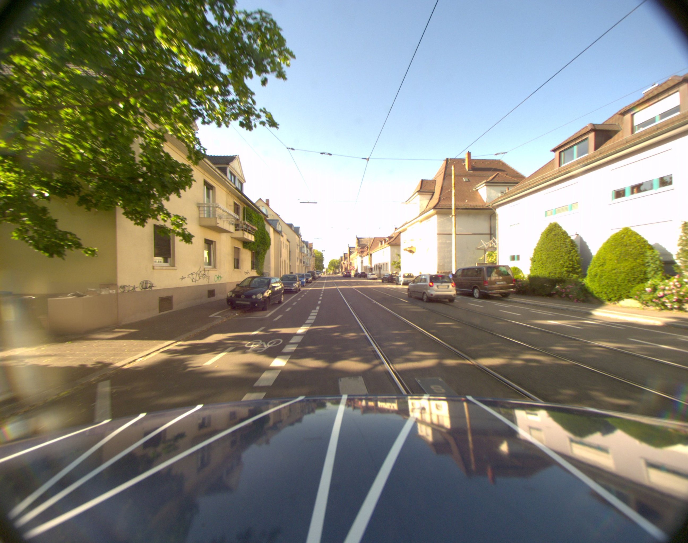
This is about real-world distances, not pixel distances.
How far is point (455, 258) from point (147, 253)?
2305cm

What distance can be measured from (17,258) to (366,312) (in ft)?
35.6

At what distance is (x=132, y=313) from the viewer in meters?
7.70

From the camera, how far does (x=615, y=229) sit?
11899mm

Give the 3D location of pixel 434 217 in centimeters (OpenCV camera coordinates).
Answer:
(1026, -655, 2769)

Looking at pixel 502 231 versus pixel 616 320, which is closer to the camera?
pixel 616 320

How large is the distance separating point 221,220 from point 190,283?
15.8ft

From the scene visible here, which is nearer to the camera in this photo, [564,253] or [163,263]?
[163,263]

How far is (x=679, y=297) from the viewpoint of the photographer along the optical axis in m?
8.12

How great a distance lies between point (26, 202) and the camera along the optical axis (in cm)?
559

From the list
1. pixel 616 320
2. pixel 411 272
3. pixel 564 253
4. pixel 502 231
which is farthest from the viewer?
pixel 411 272

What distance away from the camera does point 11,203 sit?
5.59 metres

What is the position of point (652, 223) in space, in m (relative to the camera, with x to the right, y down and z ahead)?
(13.40, -2.21, 10.55)

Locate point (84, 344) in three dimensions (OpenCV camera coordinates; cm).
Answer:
(-646, 172, 598)

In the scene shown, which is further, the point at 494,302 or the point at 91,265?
the point at 494,302

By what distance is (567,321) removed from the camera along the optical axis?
26.8ft

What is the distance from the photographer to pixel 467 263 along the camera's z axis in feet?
90.3

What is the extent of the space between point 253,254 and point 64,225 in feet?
44.8

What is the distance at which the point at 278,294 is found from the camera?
39.5 feet

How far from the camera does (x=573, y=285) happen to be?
39.3 ft

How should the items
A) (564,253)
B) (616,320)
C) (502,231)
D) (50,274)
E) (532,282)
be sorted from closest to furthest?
(50,274)
(616,320)
(564,253)
(532,282)
(502,231)

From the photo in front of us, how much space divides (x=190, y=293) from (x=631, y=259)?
18.8 m

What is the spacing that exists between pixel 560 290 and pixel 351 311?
433 inches
